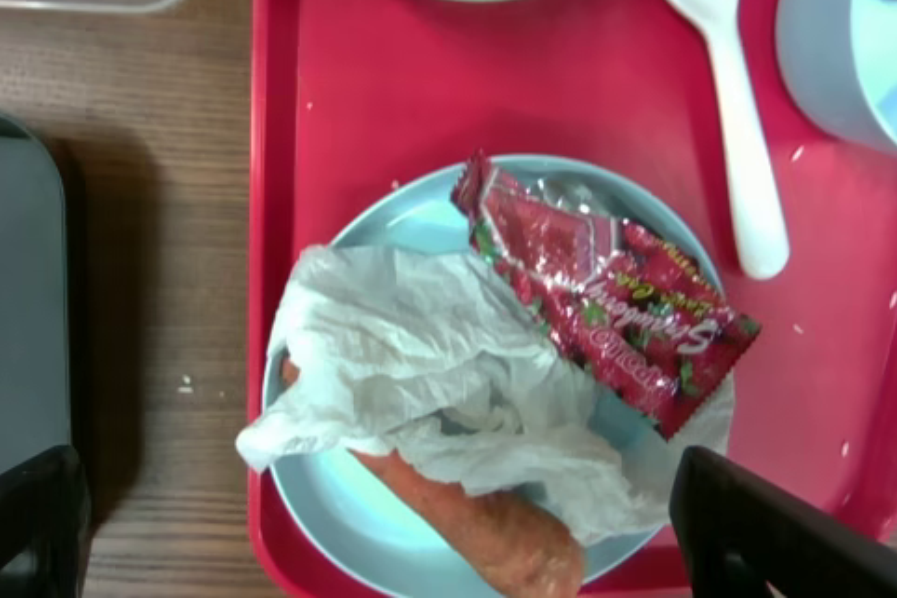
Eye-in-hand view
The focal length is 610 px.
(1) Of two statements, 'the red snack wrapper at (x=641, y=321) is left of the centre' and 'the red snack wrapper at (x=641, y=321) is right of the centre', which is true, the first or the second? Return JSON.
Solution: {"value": "the second"}
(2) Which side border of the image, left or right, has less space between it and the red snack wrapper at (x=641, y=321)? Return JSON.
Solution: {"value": "right"}
